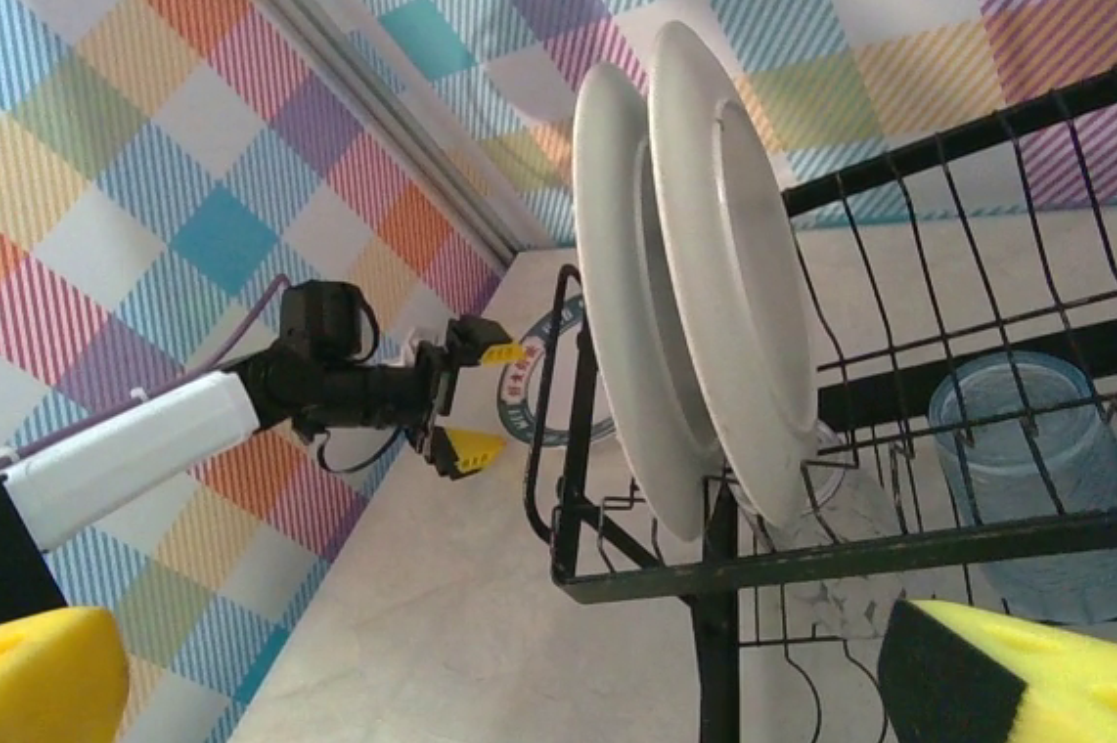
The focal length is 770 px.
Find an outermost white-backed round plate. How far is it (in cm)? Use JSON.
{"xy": [662, 419], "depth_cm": 27.0}
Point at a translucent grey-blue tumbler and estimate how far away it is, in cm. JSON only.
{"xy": [1067, 587], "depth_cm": 39.5}
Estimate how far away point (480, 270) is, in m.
1.045
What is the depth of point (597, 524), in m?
0.375
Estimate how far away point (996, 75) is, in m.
0.536
